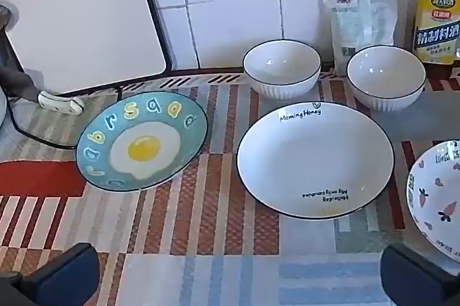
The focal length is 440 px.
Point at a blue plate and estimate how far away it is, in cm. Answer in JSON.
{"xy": [143, 138], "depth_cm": 62.6}
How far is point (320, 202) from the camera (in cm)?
52.0
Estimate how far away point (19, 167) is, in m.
0.623
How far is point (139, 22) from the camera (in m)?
0.634
